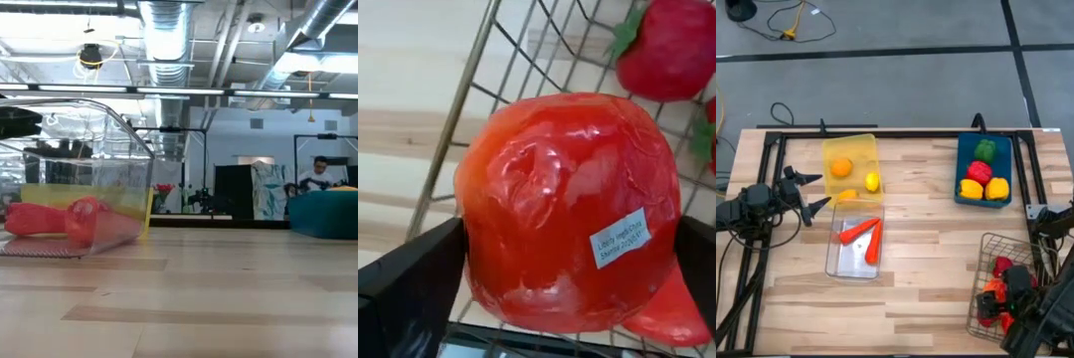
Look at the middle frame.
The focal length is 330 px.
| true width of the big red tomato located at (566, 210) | 0.066 m |
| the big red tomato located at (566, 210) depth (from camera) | 0.088 m |
